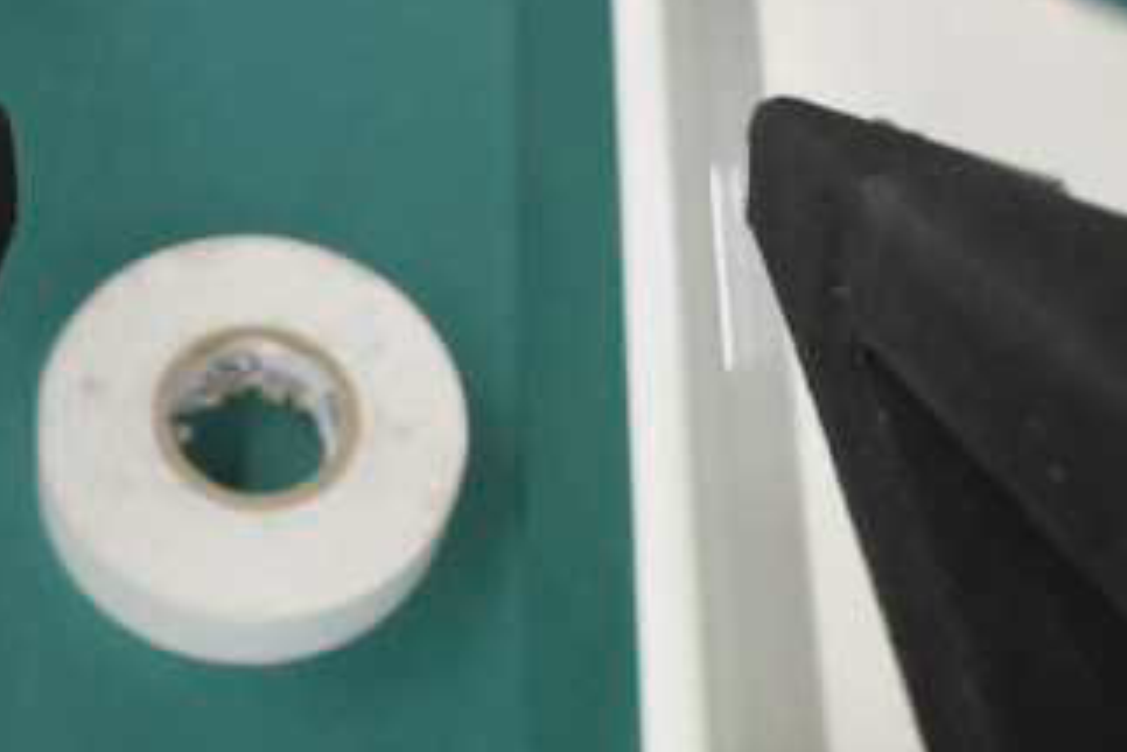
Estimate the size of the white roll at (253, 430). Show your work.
Real span: about 7.9 cm
Edge pixels: (253, 239), (253, 662)
Span in pixels = 662 - 239 = 423 px
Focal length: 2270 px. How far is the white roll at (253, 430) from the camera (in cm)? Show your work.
Distance = focal length * real span / span in pixels = 2270 * 7.9 / 423 = 42.4 cm
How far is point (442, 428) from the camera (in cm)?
40.9
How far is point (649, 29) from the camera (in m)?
0.437
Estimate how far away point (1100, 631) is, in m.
0.120
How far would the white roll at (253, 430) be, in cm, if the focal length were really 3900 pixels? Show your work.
Distance = focal length * real span / span in pixels = 3900 * 7.9 / 423 = 72.8 cm
